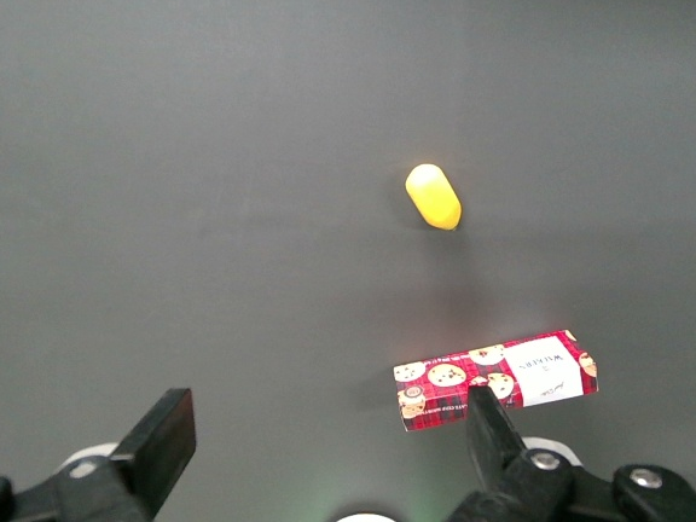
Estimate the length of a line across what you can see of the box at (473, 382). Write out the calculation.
True size ~ 25.1 cm
Endpoints: (398, 399), (591, 358)
Size in pixels = sqrt((591 - 398)**2 + (399 - 358)**2) = 197 px
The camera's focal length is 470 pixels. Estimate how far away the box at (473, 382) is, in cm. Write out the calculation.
Distance from the camera = focal length * true size / size in pixels = 470 * 25.1 / 197 = 59.9 cm
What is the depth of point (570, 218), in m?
0.590
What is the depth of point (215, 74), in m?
0.549
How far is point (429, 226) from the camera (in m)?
0.603
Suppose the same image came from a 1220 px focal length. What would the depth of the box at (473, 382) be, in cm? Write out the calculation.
Distance from the camera = focal length * true size / size in pixels = 1220 * 25.1 / 197 = 155.4 cm
